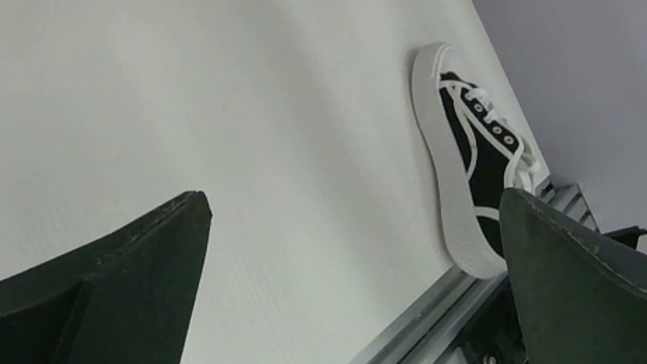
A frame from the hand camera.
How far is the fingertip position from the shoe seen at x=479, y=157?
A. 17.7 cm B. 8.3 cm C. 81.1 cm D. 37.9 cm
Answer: D
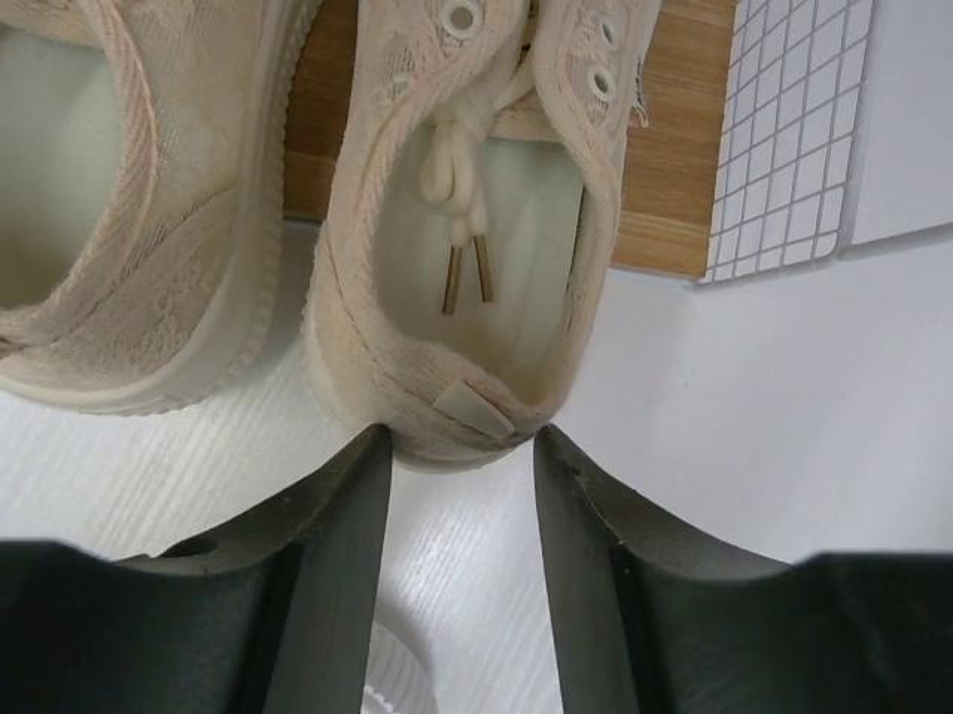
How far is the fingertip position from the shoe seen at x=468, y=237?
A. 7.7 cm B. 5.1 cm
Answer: B
